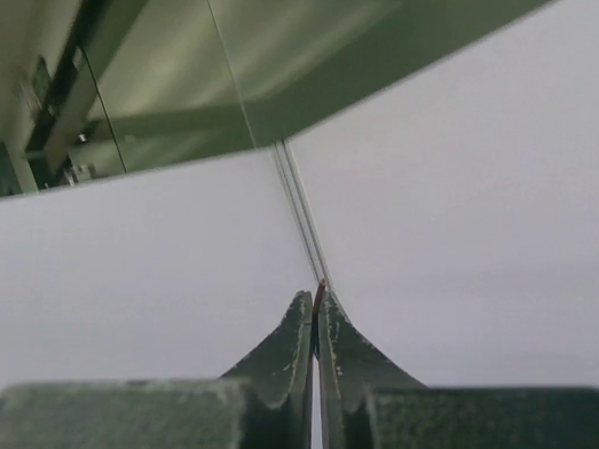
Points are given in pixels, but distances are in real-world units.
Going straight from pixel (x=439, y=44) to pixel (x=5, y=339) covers 2.07 meters.
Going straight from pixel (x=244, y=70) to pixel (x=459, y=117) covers 2.23 meters.
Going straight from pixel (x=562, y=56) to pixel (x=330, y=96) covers 2.07 meters.
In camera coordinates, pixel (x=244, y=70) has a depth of 2.74 meters.
